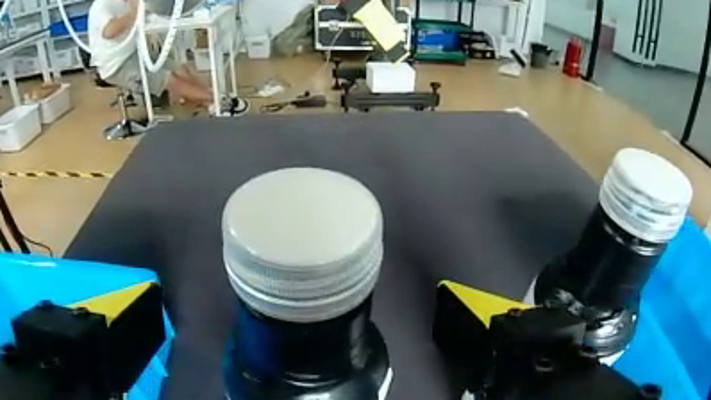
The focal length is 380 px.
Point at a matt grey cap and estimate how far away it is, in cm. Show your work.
Position in the image: (302, 229)
Edge pixels: (224, 245), (381, 245)
Apparent size = 381 - 224 = 157 px
True size ≈ 3.6 cm
Distance = focal length · true size / apparent size = 380 · 3.6 / 157 = 8.7 cm
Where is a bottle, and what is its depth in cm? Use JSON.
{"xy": [306, 359], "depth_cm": 9.2}
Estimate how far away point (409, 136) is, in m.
0.567
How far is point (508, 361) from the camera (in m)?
0.061
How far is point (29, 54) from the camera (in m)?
3.449
